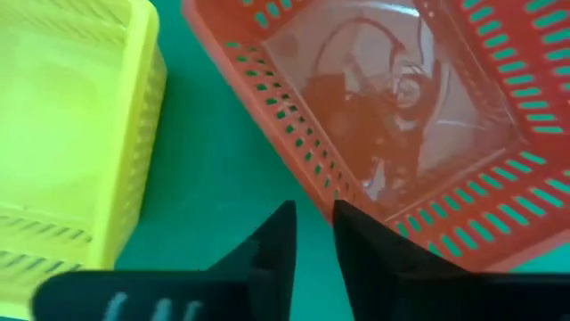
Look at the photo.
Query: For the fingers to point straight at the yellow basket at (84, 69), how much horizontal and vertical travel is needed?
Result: 110 millimeters to the left, then 49 millimeters up
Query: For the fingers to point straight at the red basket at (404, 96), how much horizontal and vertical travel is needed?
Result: 47 millimeters to the right, then 36 millimeters up
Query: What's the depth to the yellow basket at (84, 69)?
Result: about 141 millimeters
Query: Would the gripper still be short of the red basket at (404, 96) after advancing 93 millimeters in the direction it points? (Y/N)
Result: N
